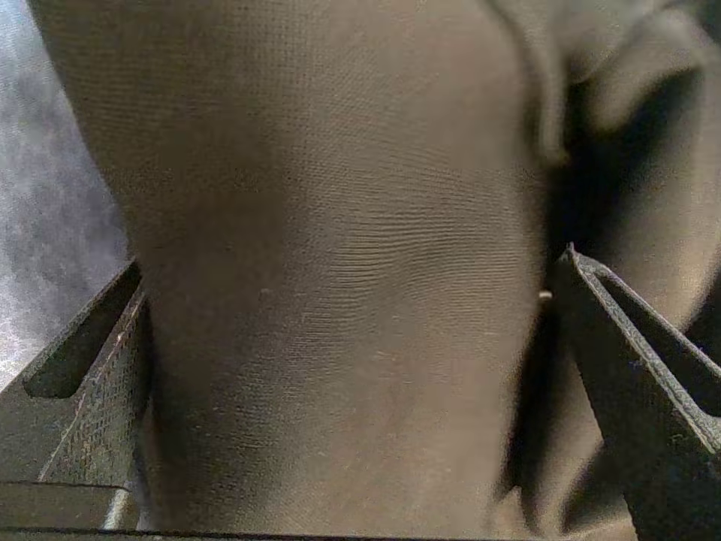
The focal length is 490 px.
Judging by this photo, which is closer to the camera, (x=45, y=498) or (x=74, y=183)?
(x=45, y=498)

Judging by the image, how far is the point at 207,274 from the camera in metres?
0.102

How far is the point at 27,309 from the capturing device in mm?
114

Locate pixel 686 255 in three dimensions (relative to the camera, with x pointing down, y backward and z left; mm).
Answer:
(-5, -164, -106)

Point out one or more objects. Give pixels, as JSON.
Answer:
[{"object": "garment", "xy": [331, 226]}]

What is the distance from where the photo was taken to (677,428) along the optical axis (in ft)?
0.264

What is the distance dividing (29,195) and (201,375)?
0.196ft

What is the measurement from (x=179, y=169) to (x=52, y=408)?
0.159ft

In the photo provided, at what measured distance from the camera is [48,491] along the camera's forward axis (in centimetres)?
5.9

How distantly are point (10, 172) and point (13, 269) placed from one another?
2.3 centimetres

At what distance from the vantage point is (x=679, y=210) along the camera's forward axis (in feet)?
0.516

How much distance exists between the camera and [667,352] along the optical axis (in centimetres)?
9.4

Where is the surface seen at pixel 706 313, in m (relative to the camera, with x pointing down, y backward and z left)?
(0.018, -0.209, -0.142)

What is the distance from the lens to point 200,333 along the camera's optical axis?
0.341 feet

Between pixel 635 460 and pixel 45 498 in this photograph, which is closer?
pixel 45 498

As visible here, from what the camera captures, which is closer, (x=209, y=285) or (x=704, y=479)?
(x=704, y=479)

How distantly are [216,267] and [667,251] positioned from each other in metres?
0.143

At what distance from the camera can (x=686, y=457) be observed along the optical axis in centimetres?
7.8
